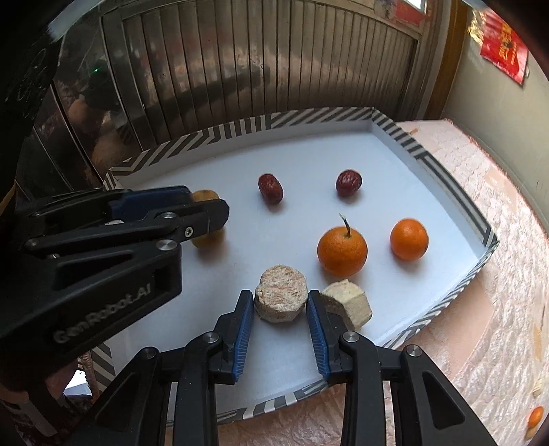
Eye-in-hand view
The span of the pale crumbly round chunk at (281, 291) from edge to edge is 2.8 centimetres.
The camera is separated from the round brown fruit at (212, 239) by 14.2 centimetres.
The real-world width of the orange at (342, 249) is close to 3.1 centimetres.
